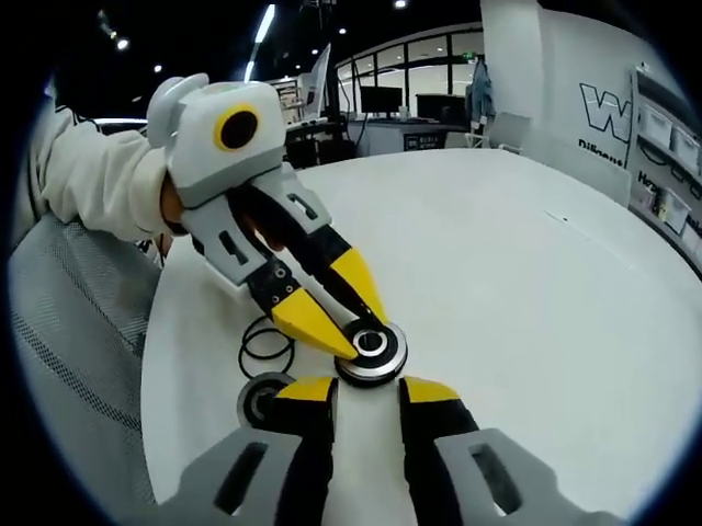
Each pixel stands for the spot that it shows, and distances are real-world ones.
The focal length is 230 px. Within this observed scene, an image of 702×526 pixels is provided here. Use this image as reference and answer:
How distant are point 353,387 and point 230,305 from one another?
130 mm

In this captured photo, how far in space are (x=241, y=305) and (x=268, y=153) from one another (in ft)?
0.415

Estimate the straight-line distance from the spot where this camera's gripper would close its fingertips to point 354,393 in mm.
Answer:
14

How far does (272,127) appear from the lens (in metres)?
0.110

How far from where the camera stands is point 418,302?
0.171m

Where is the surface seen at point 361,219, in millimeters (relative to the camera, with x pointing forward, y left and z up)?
(280, 1, 61)

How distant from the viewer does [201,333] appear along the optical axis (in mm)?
155

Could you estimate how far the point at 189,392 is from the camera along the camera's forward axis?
113 mm

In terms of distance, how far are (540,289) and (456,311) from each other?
0.094 m

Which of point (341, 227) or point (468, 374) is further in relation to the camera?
point (341, 227)

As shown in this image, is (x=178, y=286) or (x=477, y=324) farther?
(x=178, y=286)

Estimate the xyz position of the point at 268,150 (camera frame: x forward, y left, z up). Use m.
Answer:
(0.117, 0.056, 0.071)

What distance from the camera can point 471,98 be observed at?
5.419 feet

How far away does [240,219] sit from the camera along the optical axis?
12.6 centimetres

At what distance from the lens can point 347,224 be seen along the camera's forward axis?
0.903 feet

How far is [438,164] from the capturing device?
0.492m

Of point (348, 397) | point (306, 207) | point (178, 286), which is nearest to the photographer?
point (348, 397)

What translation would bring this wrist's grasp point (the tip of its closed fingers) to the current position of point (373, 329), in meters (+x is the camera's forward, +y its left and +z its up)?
(0.005, -0.002, 0.027)

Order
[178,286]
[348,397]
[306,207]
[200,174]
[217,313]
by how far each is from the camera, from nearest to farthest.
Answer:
[200,174], [348,397], [306,207], [217,313], [178,286]

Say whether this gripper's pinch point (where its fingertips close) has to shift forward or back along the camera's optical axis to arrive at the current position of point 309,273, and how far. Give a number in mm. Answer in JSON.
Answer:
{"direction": "forward", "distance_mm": 22}

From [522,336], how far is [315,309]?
0.144m

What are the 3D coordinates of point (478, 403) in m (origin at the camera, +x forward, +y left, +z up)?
(0.105, -0.067, -0.077)

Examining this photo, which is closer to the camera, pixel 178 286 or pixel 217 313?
pixel 217 313

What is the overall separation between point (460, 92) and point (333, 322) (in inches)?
149.71

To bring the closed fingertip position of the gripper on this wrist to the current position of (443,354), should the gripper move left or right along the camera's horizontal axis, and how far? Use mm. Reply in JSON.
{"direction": "right", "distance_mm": 48}

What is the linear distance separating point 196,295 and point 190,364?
0.279 ft

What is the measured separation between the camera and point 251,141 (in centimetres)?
10.4
